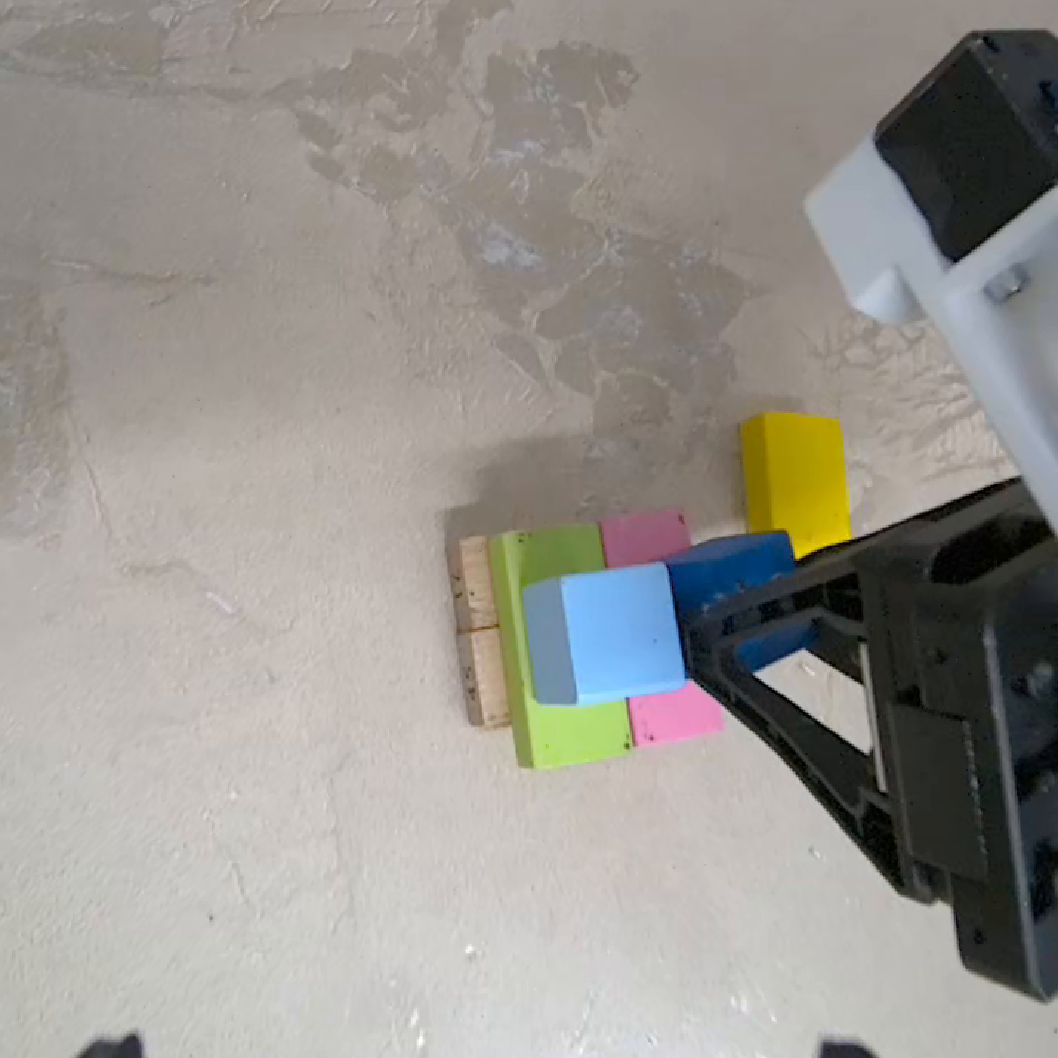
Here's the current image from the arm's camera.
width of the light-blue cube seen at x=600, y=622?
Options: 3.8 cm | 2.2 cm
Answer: 3.8 cm
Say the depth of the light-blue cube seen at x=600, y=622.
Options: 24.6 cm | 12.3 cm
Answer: 24.6 cm
